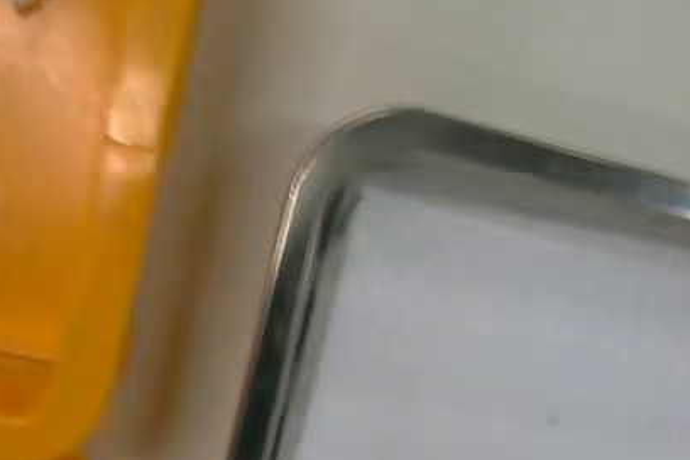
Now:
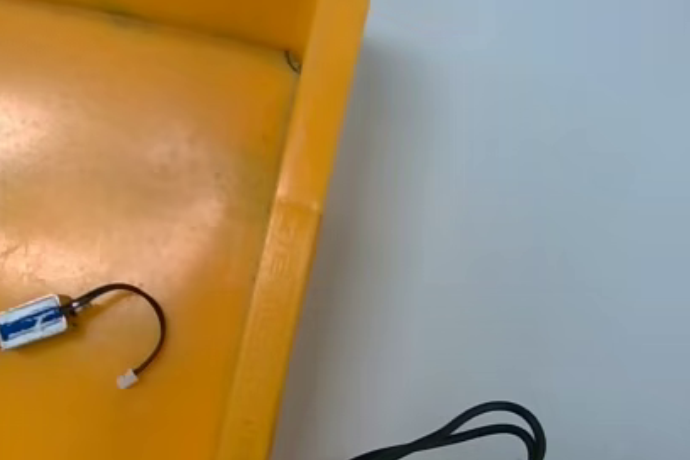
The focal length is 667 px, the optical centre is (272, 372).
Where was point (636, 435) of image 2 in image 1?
[622, 103]
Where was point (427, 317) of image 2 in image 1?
out of view
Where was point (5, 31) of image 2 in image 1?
out of view
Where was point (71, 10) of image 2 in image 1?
out of view
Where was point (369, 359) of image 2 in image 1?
out of view
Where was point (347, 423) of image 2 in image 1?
[294, 72]
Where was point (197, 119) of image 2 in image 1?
out of view
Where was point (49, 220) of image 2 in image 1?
out of view
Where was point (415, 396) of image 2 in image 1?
[374, 42]
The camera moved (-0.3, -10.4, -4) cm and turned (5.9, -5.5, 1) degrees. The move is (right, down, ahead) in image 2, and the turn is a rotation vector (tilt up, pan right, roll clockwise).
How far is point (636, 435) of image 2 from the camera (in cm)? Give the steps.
Same point in image 1: (622, 103)
Lens distortion: small
Without the rotation = (622, 103) rotated by (-5.9, 5.5, -1) degrees = (689, 161)
Parallax in y = 161 − 435 = -274 px
Pixels from centre = 161 − 372 = -211 px
Depth = (focal length × move down − pixels from centre × move ahead) / parallax = (667 × (-10.4) − (-211) × (-4)) / (-274) = (-6936.8 − 844) / (-274) = -7780.8 / (-274) = 28.4 cm
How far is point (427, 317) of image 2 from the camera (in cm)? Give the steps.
Same point in image 1: out of view, so can't triangulate
Depth by eye ≈ 28.1 cm
